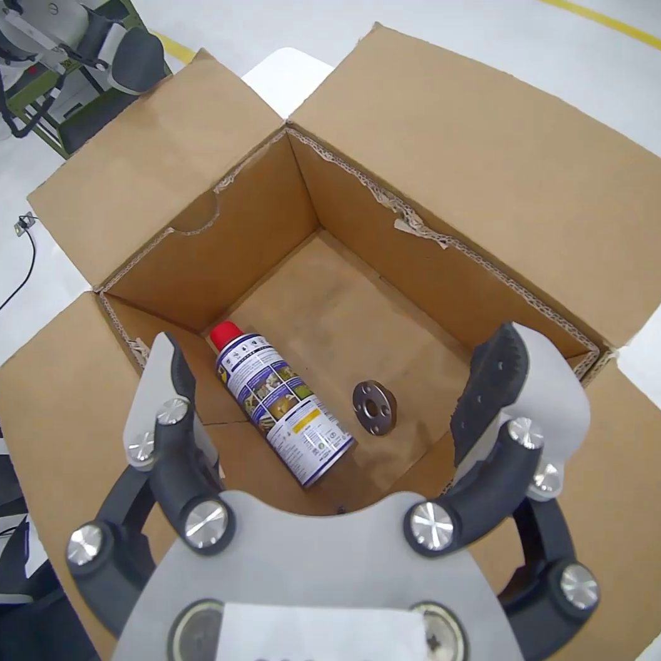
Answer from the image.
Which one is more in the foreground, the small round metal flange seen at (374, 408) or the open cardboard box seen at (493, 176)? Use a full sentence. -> Checking the small round metal flange seen at (374, 408) against the open cardboard box seen at (493, 176), the one with less depth is the open cardboard box.
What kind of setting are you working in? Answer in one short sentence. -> You are above an open cardboard box in a workshop-like space with a pale floor.
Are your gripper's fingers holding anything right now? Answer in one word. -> No
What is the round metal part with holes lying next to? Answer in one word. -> Can
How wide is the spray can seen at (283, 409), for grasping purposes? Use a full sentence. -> The spray can seen at (283, 409) is roughly 0.064 m across.
